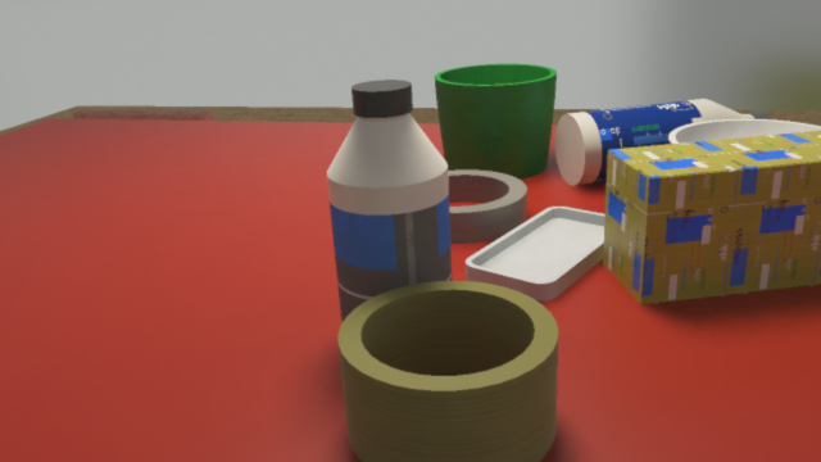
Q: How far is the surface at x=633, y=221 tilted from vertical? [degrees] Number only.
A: 0
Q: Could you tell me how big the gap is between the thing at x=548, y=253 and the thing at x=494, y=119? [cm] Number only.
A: 10.4
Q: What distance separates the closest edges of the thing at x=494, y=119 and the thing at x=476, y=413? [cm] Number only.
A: 29.7
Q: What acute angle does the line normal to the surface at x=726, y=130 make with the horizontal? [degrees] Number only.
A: 18
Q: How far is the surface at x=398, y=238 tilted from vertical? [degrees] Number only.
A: 0
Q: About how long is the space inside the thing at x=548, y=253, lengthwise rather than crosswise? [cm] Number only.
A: 12.0
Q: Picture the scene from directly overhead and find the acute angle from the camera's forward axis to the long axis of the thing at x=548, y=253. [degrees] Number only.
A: 39
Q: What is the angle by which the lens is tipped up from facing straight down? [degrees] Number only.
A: 68
